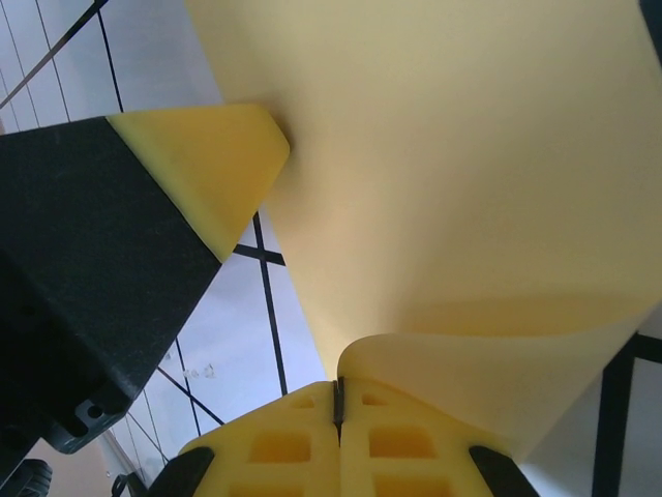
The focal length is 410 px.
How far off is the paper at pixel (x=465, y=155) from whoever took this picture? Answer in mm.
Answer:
That's 75mm.
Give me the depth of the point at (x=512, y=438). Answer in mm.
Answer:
It's about 81mm away.
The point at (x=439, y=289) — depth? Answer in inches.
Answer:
I'd say 3in.
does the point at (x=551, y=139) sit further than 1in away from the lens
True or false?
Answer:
True
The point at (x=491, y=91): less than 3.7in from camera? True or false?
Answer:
True
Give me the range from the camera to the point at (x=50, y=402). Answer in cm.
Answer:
Approximately 8cm.
